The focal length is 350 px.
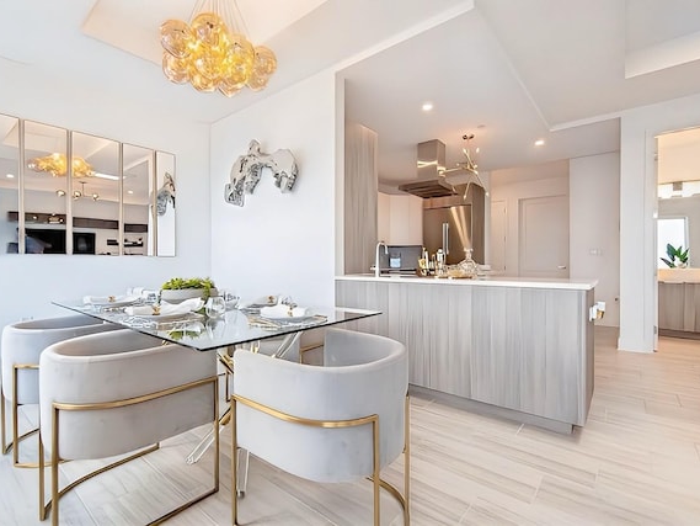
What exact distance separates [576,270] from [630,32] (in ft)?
12.3

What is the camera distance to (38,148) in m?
3.06

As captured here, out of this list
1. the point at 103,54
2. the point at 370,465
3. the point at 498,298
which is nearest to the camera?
the point at 370,465

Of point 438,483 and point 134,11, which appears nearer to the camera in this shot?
point 438,483

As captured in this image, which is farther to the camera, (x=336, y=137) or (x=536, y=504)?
(x=336, y=137)

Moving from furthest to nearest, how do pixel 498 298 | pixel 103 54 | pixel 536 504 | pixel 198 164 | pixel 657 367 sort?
pixel 198 164
pixel 657 367
pixel 103 54
pixel 498 298
pixel 536 504

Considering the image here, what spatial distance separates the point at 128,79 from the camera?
10.6ft

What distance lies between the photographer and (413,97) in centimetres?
354

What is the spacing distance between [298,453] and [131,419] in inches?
26.7

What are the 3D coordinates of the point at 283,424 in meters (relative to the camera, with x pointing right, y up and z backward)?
(-0.23, -0.55, -1.18)

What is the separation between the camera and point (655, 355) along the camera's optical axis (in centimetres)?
396

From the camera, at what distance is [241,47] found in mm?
2087

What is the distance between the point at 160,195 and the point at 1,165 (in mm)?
1324

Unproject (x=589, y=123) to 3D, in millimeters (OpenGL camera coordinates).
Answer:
(2940, 1708, -4353)

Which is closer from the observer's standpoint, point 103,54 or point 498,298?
point 498,298

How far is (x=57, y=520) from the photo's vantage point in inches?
48.6

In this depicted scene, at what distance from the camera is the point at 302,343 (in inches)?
86.3

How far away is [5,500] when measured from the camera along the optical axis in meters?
1.46

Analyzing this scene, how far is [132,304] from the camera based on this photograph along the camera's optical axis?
2.10m

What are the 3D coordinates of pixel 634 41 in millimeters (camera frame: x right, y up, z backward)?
(2555, 1996, -3205)

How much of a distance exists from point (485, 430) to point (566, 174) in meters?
6.19

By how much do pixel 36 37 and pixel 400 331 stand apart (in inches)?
142

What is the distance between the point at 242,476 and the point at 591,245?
6.09m
